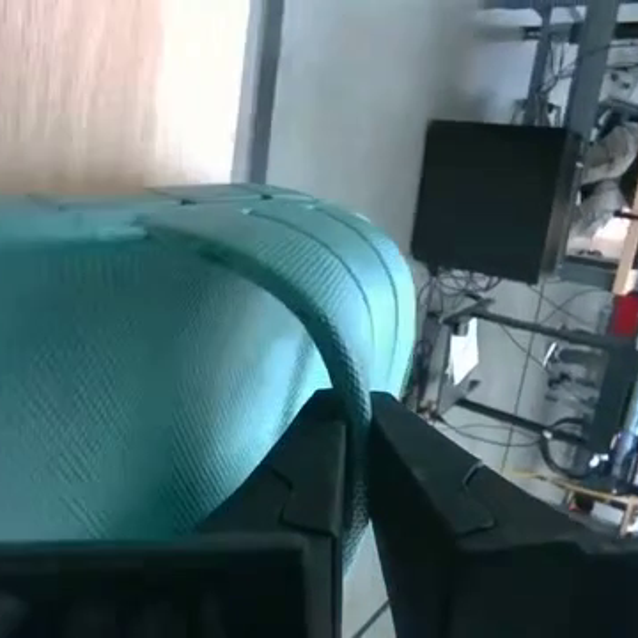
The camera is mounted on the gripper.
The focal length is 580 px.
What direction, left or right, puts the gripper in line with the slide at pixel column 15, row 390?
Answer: left
